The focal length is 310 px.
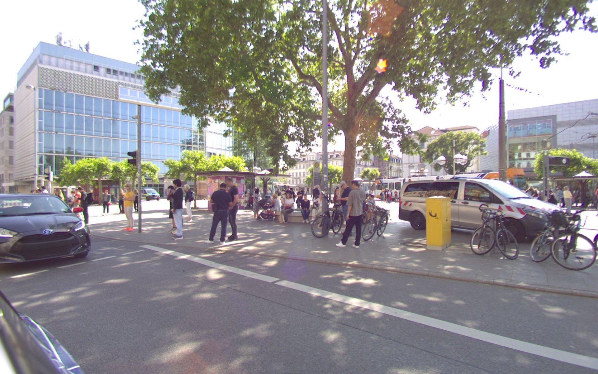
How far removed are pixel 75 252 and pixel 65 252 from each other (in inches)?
8.0

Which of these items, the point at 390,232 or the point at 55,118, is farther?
the point at 55,118

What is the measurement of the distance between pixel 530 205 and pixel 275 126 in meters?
9.62

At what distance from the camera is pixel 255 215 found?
16.1 metres

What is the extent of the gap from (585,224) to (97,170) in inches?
1667

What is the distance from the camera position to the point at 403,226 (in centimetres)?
1251

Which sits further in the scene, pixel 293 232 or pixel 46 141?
pixel 46 141

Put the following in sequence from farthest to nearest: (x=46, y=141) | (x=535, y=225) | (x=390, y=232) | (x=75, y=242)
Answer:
1. (x=46, y=141)
2. (x=390, y=232)
3. (x=535, y=225)
4. (x=75, y=242)

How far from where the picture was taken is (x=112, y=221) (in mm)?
15830

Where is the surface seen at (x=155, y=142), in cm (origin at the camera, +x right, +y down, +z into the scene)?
(-3311, -1001, 7417)

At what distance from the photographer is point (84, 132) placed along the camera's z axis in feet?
213

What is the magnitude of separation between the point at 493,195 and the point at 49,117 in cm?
7647

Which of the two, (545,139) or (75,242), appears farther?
(545,139)

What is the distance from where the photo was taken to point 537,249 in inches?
303

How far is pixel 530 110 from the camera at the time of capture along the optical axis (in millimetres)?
51655

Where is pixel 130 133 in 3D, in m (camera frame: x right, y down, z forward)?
(-37.56, -11.58, 71.10)

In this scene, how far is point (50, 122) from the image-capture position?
2425 inches

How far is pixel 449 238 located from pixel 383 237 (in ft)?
6.76

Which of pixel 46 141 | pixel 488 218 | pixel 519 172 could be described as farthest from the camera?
pixel 46 141

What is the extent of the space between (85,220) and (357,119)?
45.5ft

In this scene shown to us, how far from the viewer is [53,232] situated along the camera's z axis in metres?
6.76

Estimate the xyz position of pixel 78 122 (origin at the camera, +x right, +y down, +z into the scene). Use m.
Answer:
(-44.93, -12.71, 64.58)

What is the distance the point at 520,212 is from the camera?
8690 mm
